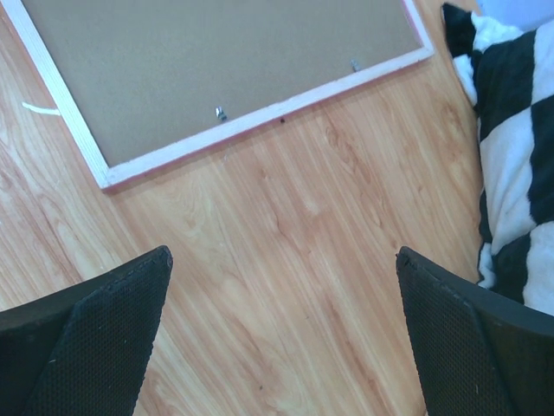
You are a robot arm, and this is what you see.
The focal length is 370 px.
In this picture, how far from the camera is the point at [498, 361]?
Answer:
7.2 cm
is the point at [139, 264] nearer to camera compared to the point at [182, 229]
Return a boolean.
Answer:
True
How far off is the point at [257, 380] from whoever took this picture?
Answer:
36.8 cm
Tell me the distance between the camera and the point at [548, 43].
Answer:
40.8 cm
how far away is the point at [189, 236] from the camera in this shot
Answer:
36.0 cm
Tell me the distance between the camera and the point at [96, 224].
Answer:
33.4 cm
